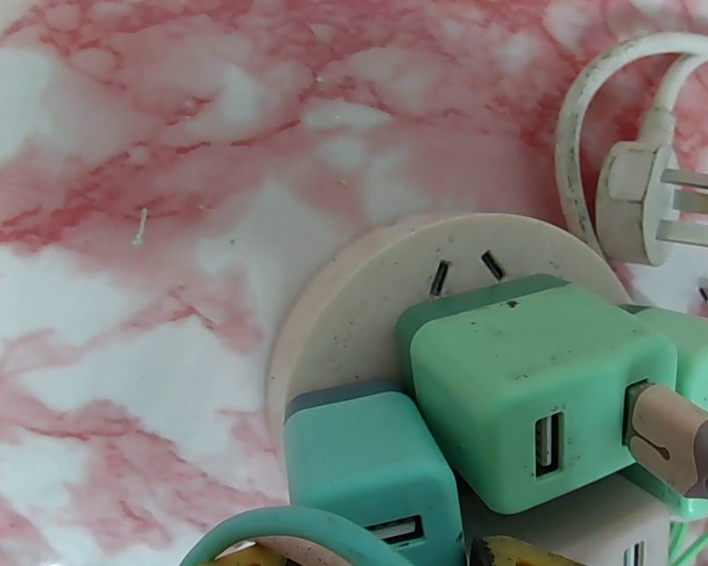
Input: The teal plug at column 357, row 450 is how far from the surface at column 455, row 147? Roughly is fine. Write numbers in words.
Output: Ninety-six millimetres
Input: In this picture, how far from the camera is the round socket at column 366, row 292? Roughly is fine. Write numbers in words.
Output: One hundred twenty-seven millimetres
Input: depth from camera for the teal plug at column 357, row 450
Roughly is fine. Write numbers in words.
Output: Ninety-four millimetres
